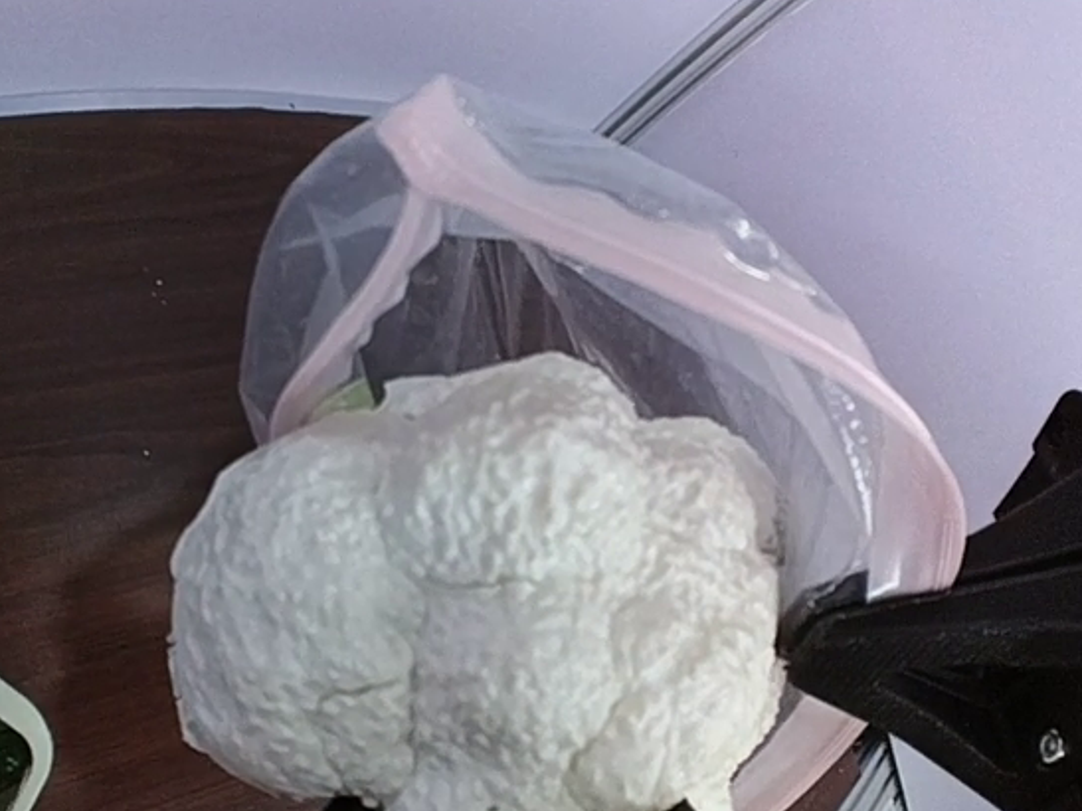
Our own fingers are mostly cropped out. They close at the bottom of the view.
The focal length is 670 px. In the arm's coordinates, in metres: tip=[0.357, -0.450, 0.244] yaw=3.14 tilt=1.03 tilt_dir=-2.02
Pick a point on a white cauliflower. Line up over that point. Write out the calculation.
White cauliflower: pixel (473, 604)
Going straight down, the gripper lands at: (508, 809)
Gap right in the image ≈ -0.023 m
Gap up in the image ≈ 0.024 m
Image right, in the arm's axes = (cos(yaw), sin(yaw)) = (cos(3.14), sin(3.14)) = (-1.000, 0.002)
Image up, in the arm's axes = (-sin(yaw), cos(yaw)) = (-0.002, -1.000)
Move = gap right · image right + gap up · image up = -0.023 · (-1.000, 0.002) + 0.024 · (-0.002, -1.000) = (0.023, -0.024) m
New position = tip + move = (0.357, -0.450) + (0.023, -0.024) = (0.380, -0.474) m
Distance to move = √(0.023² + (-0.024)²) = 0.033 m
Lined up to begin with (within 0.02 m)? 0.033 ≥ 0.02, so no
